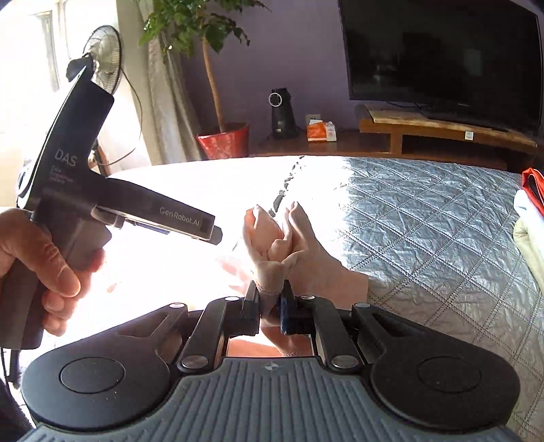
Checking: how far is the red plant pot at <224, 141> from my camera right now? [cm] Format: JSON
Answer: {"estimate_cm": 104.2}
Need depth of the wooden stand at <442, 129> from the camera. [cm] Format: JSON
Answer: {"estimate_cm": 75.0}
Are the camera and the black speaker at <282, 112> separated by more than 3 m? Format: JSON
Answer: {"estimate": false}
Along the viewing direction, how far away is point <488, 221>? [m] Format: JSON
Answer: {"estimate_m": 0.281}
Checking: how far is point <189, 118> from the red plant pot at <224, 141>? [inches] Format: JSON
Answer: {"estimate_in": 11.5}
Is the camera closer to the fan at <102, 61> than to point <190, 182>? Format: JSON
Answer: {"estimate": false}
